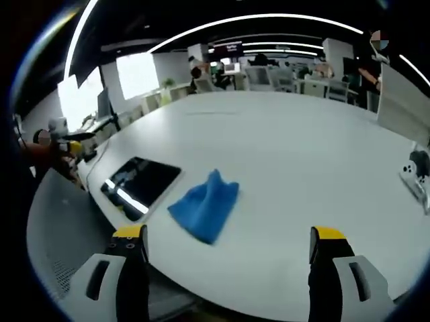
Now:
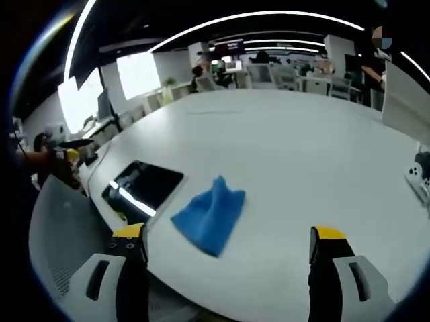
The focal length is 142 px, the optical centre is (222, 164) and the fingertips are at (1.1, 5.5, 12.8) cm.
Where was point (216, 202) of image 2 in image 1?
[211, 193]
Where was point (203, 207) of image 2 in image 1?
[199, 198]
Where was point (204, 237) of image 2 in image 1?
[199, 226]
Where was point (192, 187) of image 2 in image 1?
[188, 181]
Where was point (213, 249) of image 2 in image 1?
[207, 237]
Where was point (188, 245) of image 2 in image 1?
[183, 233]
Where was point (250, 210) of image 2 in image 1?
[245, 203]
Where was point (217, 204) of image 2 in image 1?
[211, 195]
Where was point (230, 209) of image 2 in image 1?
[224, 201]
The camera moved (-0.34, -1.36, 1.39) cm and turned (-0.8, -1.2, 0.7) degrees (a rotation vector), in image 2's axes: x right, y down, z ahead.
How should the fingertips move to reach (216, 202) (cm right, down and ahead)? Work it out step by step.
In image 1: (211, 193)
Lens distortion: small
With the camera's turn undone = (211, 193) rotated by (0.8, 1.2, -0.7) degrees = (214, 191)
Disparity in y = 191 - 202 = -11 px
Pixels from centre = 191 - 164 = 27 px
Depth = (focal length * move down - pixels from centre * move ahead) / disparity = (142 * (-1.36) - 27 * 1.39) / (-11) = (-193.12 - 37.53) / (-11) = -230.65 / (-11) = 21.0 cm
Right of the camera = (x - centre x) * depth / focal length = (216 - 222) * 21.0 / 142 = -0.9 cm
Down from the camera = (y - centre y) * depth / focal length = (202 - 164) * 21.0 / 142 = 5.6 cm
Offset = (right, down, depth) - fingertips = (-0.9, 5.6, 21.0) - (1.1, 5.5, 12.8) = (-2.0, 0.1, 8.2) cm
Would the fingertips close on that exact spot? no
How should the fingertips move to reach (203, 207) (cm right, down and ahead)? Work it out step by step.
In image 1: (199, 198)
Lens distortion: too large to triangulate
Depth by eye ~ 21.4 cm
Right of the camera ~ -2.8 cm
Down from the camera ~ 6.8 cm
Offset = (right, down, depth) - fingertips = (-2.8, 6.8, 21.4) - (1.1, 5.5, 12.8) = (-3.9, 1.3, 8.6) cm
Would the fingertips close on that exact spot? no
